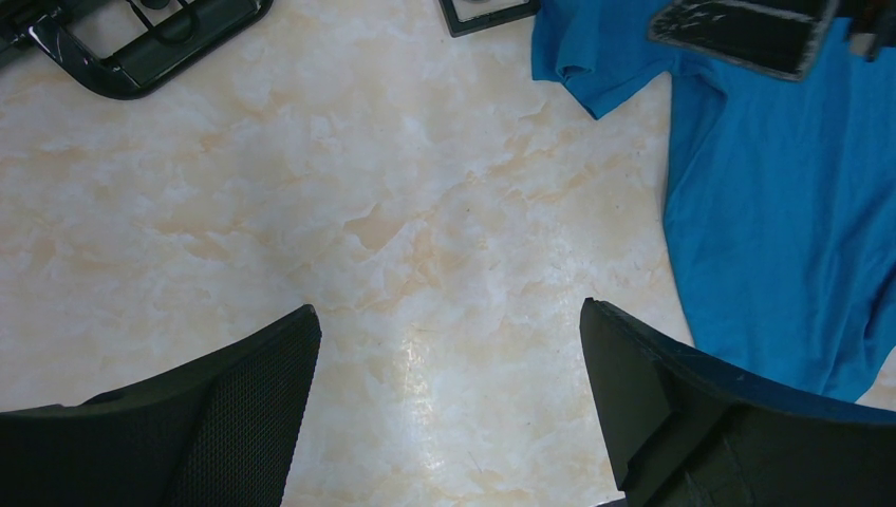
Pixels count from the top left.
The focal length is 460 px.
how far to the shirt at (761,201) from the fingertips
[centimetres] 34.1 centimeters.
